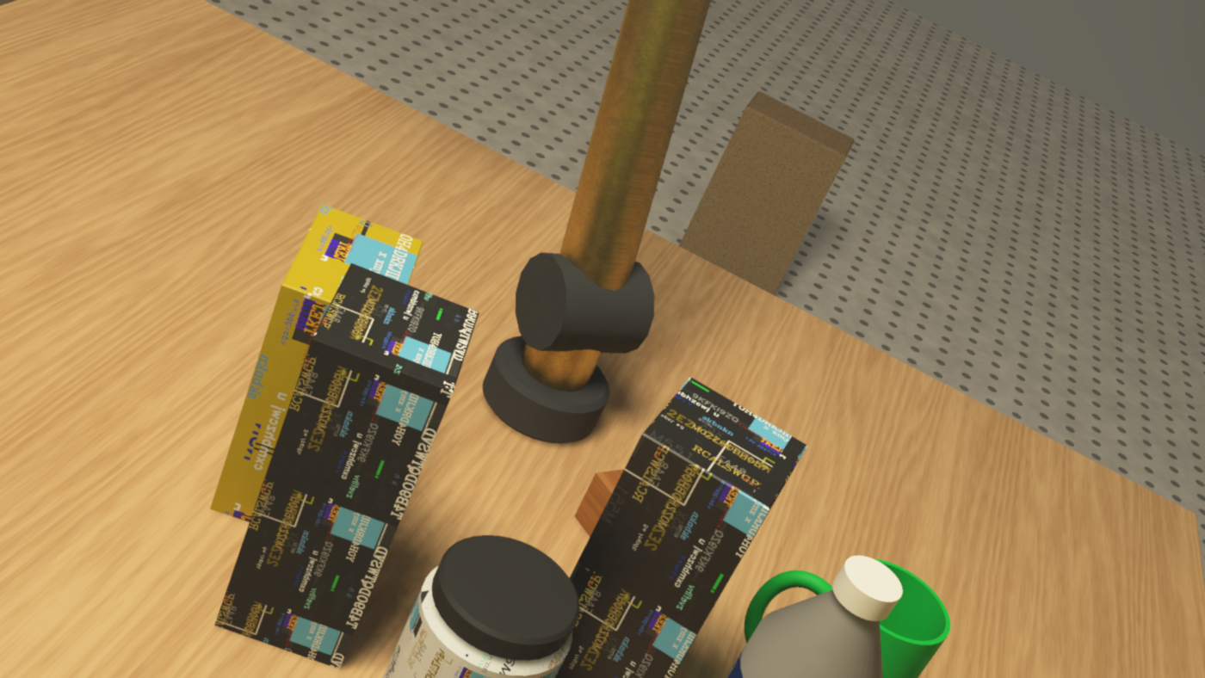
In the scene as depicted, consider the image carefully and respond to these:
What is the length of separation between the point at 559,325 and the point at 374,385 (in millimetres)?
288

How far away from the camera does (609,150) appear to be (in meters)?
0.93

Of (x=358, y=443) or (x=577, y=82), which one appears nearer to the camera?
(x=358, y=443)

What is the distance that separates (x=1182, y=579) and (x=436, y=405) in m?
0.77

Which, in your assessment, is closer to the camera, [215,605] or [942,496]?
[215,605]

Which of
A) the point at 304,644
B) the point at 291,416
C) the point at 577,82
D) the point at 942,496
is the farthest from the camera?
the point at 577,82

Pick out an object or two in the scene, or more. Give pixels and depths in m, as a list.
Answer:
- box (345, 464): 0.695 m

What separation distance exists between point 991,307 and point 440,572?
2615mm

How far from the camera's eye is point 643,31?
35.54 inches

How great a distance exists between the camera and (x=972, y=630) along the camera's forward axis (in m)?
1.01

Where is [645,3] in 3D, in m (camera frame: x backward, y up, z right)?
(-0.899, 0.209, 0.026)

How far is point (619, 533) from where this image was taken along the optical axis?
71.4cm

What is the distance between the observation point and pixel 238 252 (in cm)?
104.9

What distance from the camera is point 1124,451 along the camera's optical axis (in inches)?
110.51

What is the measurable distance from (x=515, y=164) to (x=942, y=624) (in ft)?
2.20

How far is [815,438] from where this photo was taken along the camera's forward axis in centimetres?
114.5

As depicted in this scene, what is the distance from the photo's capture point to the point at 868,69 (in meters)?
4.23

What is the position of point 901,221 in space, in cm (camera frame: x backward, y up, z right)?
(-334.5, 27.2, 69.2)
